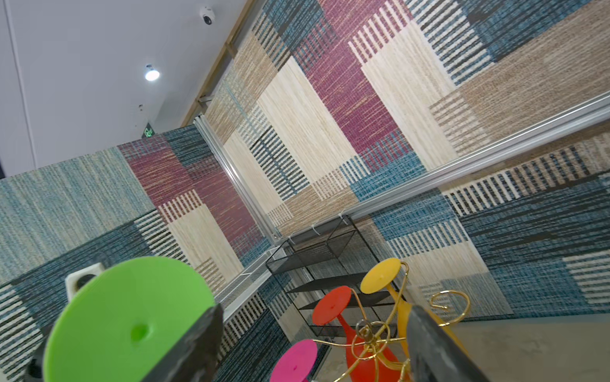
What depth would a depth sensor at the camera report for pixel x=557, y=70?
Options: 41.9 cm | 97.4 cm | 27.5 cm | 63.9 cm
41.9 cm
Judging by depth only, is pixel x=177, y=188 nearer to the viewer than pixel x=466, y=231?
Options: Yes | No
No
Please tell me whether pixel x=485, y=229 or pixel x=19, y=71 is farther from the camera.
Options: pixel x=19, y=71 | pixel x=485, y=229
pixel x=19, y=71
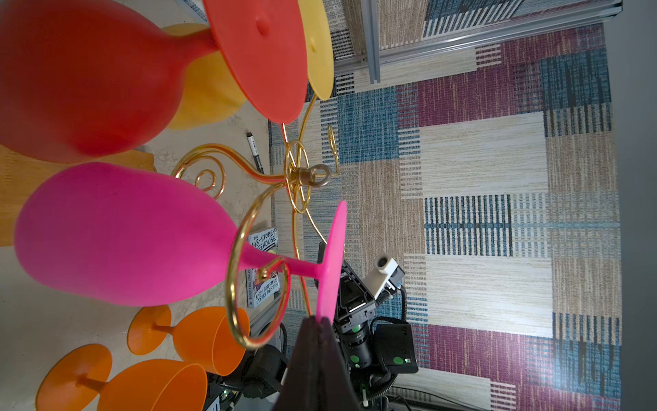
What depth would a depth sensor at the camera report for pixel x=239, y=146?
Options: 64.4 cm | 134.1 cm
64.4 cm
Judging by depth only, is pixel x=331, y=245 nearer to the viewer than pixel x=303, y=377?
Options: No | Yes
No
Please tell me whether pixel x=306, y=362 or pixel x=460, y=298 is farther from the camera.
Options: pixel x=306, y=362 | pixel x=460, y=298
pixel x=460, y=298
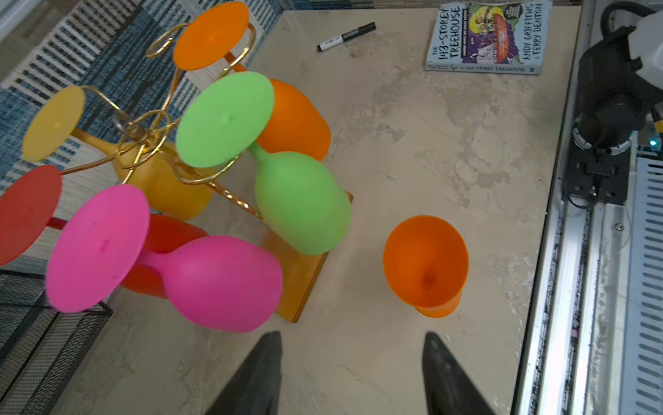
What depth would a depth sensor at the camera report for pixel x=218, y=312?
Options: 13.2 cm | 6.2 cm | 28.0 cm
28.0 cm
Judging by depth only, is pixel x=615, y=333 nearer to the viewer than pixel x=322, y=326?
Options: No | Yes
Yes
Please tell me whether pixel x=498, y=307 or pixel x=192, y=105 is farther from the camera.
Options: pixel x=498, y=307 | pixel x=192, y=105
pixel x=498, y=307
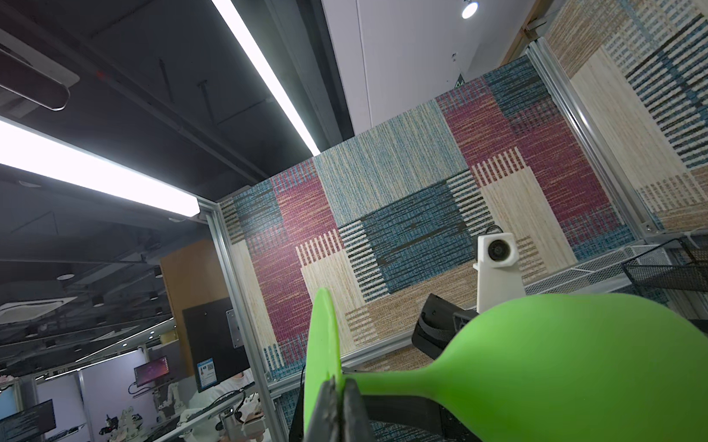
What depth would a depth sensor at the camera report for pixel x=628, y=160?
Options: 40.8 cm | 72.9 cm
72.9 cm
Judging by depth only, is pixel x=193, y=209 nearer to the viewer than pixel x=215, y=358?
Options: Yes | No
Yes
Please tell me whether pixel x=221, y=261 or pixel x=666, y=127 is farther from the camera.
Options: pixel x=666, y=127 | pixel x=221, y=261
pixel x=221, y=261
